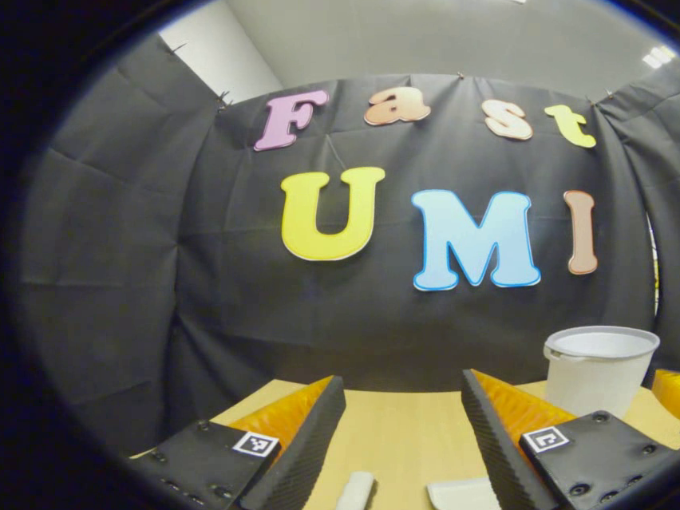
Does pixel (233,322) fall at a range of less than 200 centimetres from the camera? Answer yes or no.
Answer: Yes.
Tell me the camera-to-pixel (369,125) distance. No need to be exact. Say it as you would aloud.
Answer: Seventy-eight centimetres.
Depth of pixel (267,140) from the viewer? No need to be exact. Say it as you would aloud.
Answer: Eighty-seven centimetres.
